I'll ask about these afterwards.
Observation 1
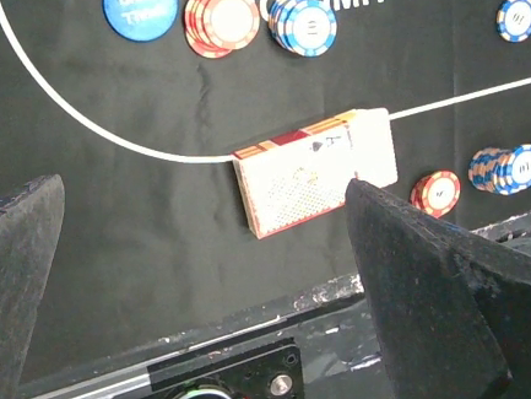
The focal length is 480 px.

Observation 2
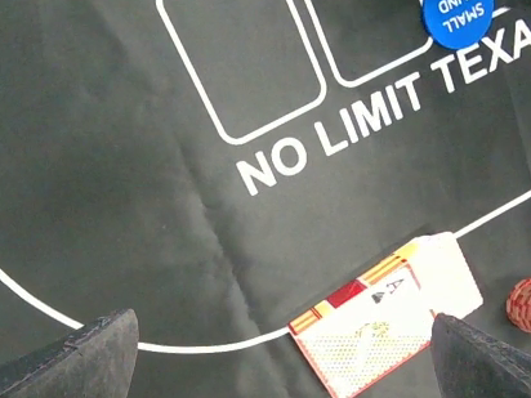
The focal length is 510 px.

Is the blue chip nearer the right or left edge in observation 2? right
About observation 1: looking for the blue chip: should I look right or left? right
